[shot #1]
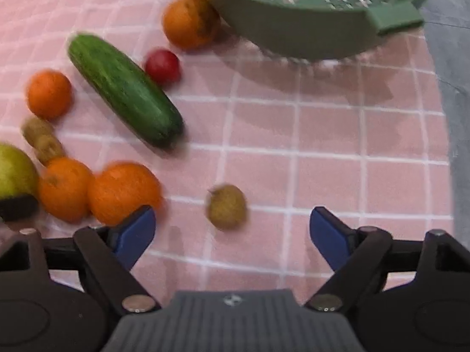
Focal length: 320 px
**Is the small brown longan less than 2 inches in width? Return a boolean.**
True

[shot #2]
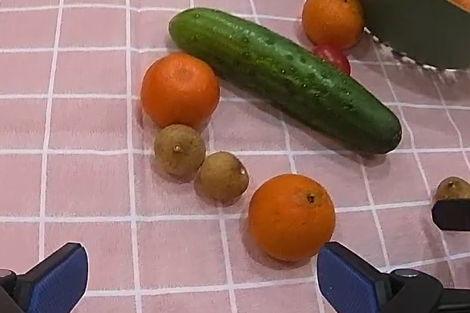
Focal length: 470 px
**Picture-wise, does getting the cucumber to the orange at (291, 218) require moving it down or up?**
Down.

